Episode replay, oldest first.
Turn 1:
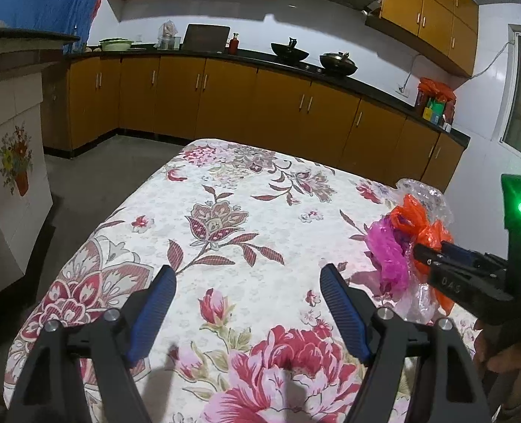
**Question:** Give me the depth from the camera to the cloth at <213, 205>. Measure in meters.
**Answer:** 0.296m

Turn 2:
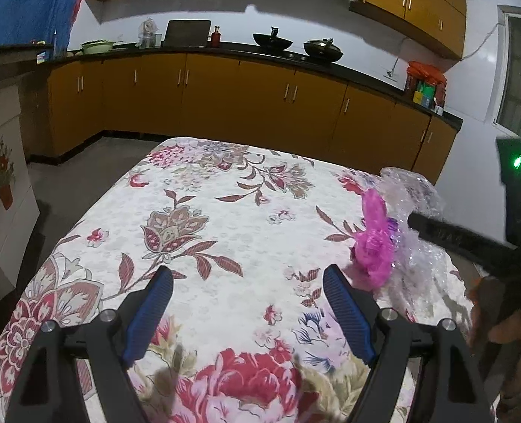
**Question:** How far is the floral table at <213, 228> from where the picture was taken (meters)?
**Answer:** 0.258m

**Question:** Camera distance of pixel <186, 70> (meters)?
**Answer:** 1.322m

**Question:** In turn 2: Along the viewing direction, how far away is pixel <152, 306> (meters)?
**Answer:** 0.083m

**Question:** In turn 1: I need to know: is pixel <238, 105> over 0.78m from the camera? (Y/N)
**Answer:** Y

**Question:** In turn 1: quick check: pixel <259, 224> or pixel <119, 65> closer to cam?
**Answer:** Pixel <259, 224>

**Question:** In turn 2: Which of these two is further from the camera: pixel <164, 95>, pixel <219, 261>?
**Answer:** Pixel <164, 95>

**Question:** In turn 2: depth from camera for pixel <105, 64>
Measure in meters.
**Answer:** 1.226m

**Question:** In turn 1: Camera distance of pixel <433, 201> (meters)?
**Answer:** 0.252m

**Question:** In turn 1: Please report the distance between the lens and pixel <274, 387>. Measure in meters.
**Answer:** 0.129m

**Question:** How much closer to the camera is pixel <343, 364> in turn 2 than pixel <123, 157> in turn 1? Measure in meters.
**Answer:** 1.234m

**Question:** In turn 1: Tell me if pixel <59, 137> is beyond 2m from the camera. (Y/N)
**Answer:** N

